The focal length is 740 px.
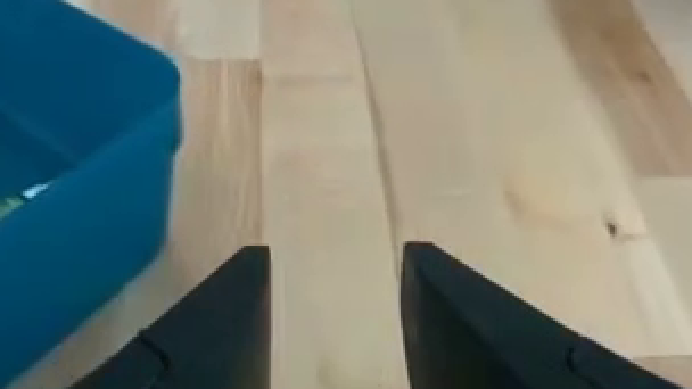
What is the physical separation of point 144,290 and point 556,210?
14.7 centimetres

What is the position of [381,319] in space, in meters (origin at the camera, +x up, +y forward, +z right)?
(-0.039, 0.237, 0.010)

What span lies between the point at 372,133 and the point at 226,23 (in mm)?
96

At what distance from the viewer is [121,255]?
225 millimetres

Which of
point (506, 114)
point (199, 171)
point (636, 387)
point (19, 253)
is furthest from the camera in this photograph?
point (506, 114)

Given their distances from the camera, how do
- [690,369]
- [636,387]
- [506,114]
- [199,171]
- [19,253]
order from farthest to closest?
[506,114] → [199,171] → [690,369] → [19,253] → [636,387]

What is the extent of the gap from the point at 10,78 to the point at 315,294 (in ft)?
0.470

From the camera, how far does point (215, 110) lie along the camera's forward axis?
29.6cm

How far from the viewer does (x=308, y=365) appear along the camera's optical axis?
22.5 cm

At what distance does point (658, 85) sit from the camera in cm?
32.6

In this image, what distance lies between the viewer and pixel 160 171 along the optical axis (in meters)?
0.220

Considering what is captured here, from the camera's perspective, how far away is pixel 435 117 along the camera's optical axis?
0.303 meters

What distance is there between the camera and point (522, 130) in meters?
0.300

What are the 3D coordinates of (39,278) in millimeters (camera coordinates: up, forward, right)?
(-23, 193, -83)

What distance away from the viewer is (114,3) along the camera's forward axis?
1.124 feet

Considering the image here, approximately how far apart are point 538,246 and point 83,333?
6.05 inches

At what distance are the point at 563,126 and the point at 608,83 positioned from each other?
0.128 ft

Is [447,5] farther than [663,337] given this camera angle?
Yes

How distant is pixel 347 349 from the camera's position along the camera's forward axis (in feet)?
0.752

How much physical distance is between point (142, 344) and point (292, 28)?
0.279 meters

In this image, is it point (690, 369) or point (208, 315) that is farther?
point (690, 369)

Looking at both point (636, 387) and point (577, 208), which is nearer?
point (636, 387)

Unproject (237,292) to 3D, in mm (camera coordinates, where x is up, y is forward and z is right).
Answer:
(-12, 88, -13)
